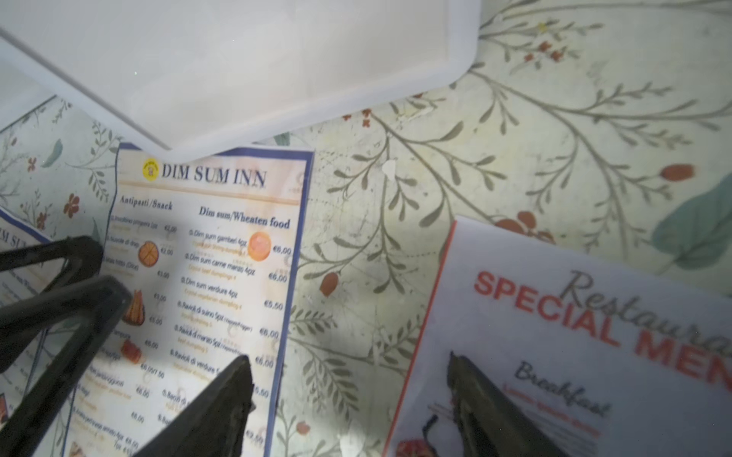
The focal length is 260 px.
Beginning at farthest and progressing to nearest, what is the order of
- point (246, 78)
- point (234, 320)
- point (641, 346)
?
1. point (234, 320)
2. point (246, 78)
3. point (641, 346)

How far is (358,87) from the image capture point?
11.8 cm

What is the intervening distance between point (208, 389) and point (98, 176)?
0.608 ft

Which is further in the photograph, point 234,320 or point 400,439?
point 234,320

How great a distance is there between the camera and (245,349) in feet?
0.417

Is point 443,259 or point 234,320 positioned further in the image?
point 234,320

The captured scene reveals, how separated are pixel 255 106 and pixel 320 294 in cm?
9.0

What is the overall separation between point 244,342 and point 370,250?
0.077 meters

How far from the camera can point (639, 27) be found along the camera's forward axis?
93 mm

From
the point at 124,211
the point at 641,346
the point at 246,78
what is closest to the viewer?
the point at 641,346

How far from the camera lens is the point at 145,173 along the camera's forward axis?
16.4 cm

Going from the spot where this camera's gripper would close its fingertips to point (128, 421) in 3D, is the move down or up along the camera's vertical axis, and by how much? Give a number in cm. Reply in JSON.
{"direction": "down", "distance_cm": 5.3}

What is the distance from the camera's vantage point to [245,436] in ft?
0.399

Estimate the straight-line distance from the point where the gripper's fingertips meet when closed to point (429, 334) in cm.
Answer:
3.1

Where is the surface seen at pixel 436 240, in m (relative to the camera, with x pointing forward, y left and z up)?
(0.106, -0.034, -0.006)

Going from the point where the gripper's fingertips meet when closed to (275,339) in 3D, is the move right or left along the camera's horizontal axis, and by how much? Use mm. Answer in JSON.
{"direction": "left", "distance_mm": 38}

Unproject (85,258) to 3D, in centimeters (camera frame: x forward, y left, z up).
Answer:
(16.0, 16.9, -2.0)

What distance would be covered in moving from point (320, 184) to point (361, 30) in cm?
6.1

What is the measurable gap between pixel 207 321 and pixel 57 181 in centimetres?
17.4

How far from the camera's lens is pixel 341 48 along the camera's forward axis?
0.333ft

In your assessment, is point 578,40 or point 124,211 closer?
point 578,40

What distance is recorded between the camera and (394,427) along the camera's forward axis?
0.335 feet

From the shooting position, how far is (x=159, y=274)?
150 millimetres

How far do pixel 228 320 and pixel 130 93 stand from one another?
0.347 feet

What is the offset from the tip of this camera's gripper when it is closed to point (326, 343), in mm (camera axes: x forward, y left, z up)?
(20, 13, 1)

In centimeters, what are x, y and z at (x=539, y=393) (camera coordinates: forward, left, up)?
(8.9, -6.4, -5.5)

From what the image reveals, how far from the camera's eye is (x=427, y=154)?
0.364 ft
